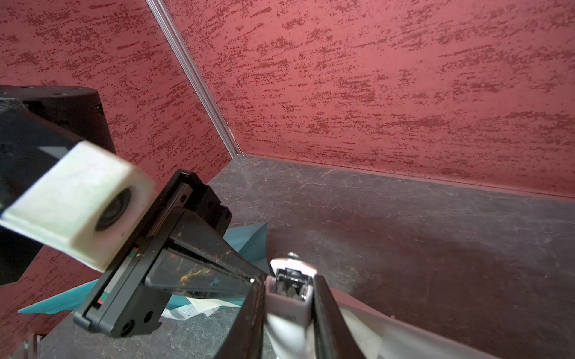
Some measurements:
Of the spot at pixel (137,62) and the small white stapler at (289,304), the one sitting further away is the spot at pixel (137,62).
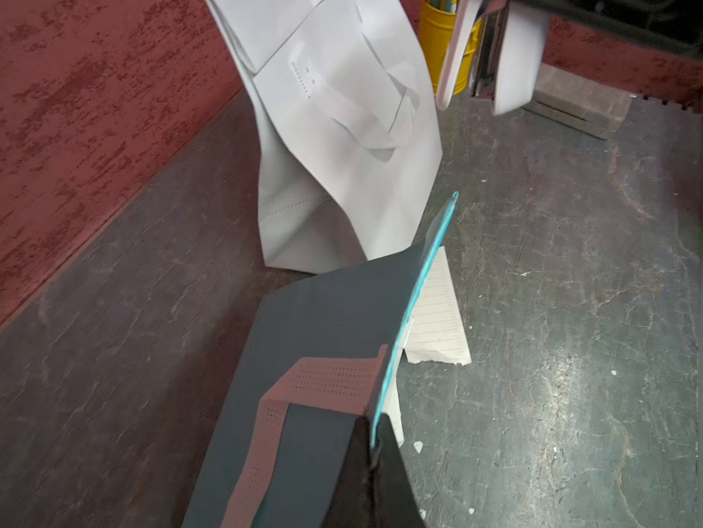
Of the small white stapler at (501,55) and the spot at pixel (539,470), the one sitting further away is the spot at pixel (539,470).
